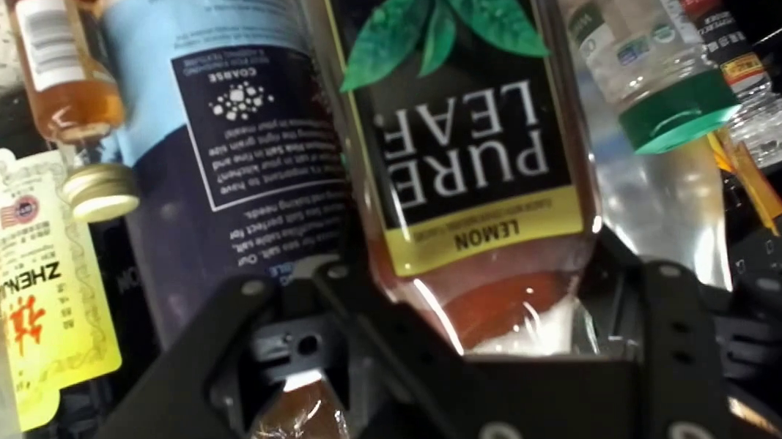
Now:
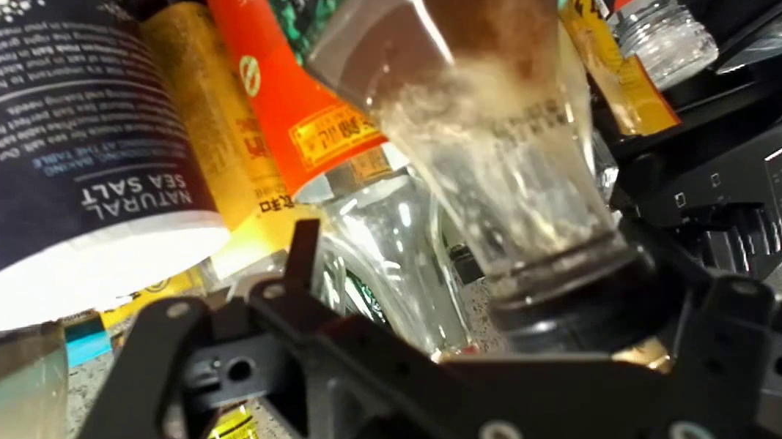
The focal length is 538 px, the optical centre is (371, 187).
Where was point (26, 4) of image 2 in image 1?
[259, 100]
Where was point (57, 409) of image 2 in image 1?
out of view
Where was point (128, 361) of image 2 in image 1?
on the gripper
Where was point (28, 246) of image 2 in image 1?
hidden
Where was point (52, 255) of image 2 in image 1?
hidden
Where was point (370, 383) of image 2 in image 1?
on the gripper
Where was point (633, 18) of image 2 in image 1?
hidden
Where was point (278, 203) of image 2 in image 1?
hidden
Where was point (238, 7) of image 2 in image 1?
hidden
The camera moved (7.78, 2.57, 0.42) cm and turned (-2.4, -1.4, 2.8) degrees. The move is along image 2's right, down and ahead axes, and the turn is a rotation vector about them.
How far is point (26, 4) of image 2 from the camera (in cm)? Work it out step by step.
In image 1: (259, 100)
Lens distortion: small
With the camera's turn undone = (259, 100) rotated by (2.4, 1.4, -2.8) degrees = (267, 82)
Shift in x = 267 − 26 = 241 px
Pixels from centre = 267 − 371 = -104 px
Depth = (focal length × move right − pixels from centre × move ahead) ÷ shift = (538 × 7.78 − (-104) × 0.42) ÷ 241 = (4185.64 − (-43.68)) ÷ 241 = 4229.32 ÷ 241 = 17.5 cm
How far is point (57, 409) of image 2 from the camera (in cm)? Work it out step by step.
In image 1: out of view, so can't triangulate
Depth by eye ≈ 22.7 cm
